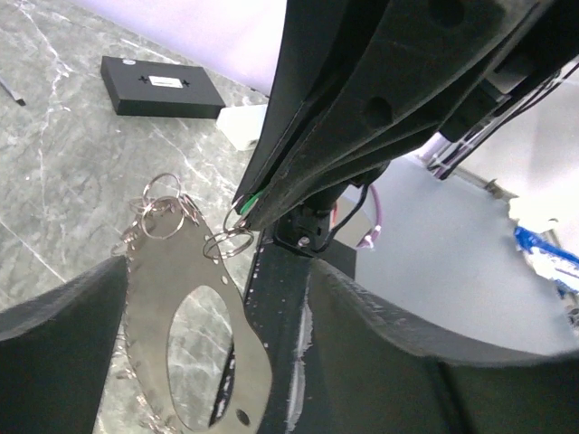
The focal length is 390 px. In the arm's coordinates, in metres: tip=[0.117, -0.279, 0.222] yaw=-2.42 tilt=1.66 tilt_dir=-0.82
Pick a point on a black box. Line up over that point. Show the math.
Black box: at (156, 89)
Going straight down, the gripper lands at: (217, 265)
Offset right in the picture ~ -0.046 m
Offset up in the picture ~ 0.411 m
Picture right, in the arm's axes = (cos(yaw), sin(yaw)) = (cos(-2.42), sin(-2.42)) = (-0.751, -0.661)
Picture up, in the arm's axes = (-sin(yaw), cos(yaw)) = (0.661, -0.751)
Move = offset right * picture right + offset up * picture up = -0.046 * (-0.751, -0.661) + 0.411 * (0.661, -0.751) = (0.306, -0.278) m
Target = tip + move = (0.117, -0.279) + (0.306, -0.278) = (0.423, -0.557) m
Length of the move = sqrt(0.306**2 + (-0.278)**2) = 0.413 m
Lined up already (within 0.02 m)? 0.413 >= 0.02, so no
